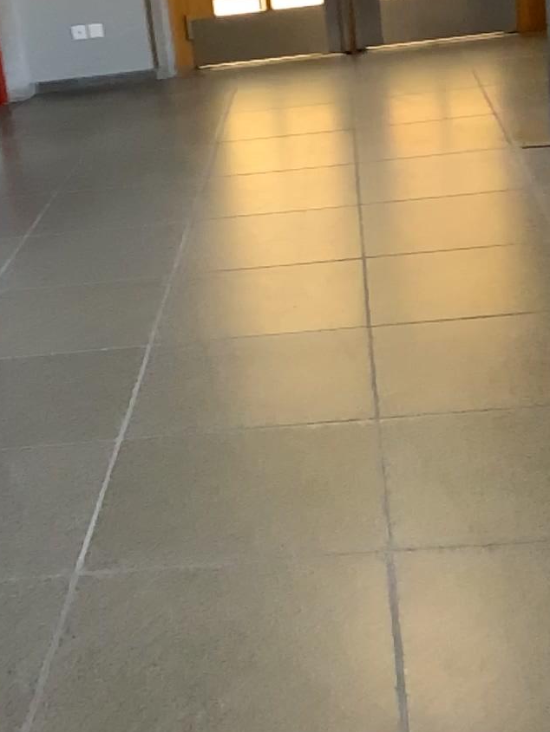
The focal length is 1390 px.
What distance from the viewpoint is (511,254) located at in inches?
187

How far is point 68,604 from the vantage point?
2.98 meters

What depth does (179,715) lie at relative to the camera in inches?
102

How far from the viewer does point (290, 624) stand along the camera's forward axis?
111 inches

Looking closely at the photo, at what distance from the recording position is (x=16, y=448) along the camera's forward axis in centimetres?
371

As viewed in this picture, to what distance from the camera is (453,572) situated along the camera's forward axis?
9.63 feet

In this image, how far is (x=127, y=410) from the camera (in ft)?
12.7

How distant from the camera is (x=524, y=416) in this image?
3.59m

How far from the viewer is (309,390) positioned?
12.7 ft
